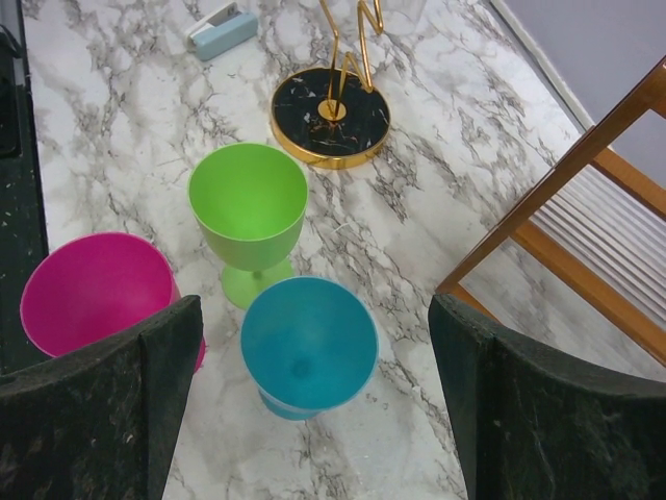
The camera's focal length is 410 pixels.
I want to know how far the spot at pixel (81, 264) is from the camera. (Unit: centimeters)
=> Maybe 26.4 centimeters.
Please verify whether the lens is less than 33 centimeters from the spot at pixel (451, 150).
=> nope
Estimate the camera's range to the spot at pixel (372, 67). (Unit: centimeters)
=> Looks like 59.9 centimeters.
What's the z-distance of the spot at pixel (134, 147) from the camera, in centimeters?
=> Close to 48.4 centimeters.
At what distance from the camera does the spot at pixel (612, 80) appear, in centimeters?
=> 58.1 centimeters from the camera.
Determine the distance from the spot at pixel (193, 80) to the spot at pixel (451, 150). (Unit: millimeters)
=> Best guess: 357 millimeters.
